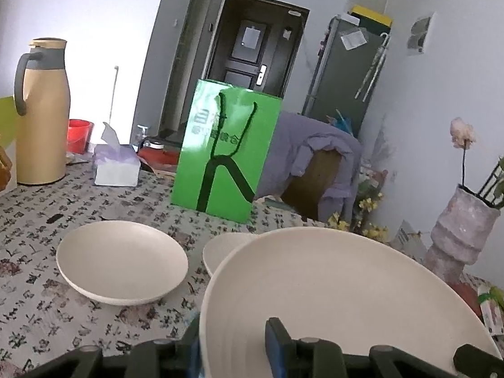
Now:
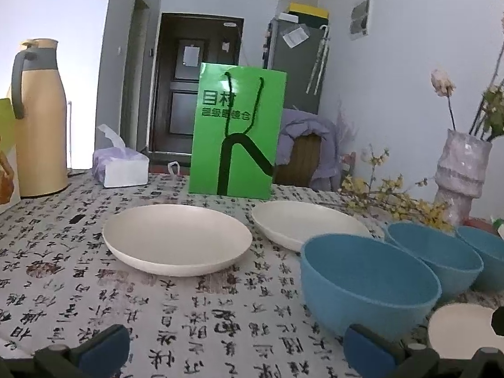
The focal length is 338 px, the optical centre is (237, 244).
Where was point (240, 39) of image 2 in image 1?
[302, 29]
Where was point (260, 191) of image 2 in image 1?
[238, 214]
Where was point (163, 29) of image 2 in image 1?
[227, 6]
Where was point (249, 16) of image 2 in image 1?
[315, 8]
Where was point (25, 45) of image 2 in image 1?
[33, 45]
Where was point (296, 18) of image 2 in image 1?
[357, 21]
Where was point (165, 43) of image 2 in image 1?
[226, 21]
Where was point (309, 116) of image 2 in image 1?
[335, 132]
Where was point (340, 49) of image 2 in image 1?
[395, 61]
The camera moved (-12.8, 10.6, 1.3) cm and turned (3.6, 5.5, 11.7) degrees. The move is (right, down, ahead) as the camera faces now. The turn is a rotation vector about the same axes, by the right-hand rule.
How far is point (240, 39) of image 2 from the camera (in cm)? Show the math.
In image 1: (302, 29)
Lens distortion: too large to triangulate
Depth by eye ≈ 441.8 cm
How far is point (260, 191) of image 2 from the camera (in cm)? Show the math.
In image 1: (238, 214)
Lens distortion: small
With the camera's turn undone = (238, 214) rotated by (-3.6, -5.5, -11.7) degrees = (202, 239)
Disparity in x = 202 - 260 = -58 px
Pixels from centre = 202 - 237 = -35 px
Depth = (focal length · move right - pixels from centre · move ahead) / disparity = (338 · (-12.8) - (-35) · 1.3) / (-58) = (-4326.4 - (-45.5)) / (-58) = -4280.9 / (-58) = 73.8 cm
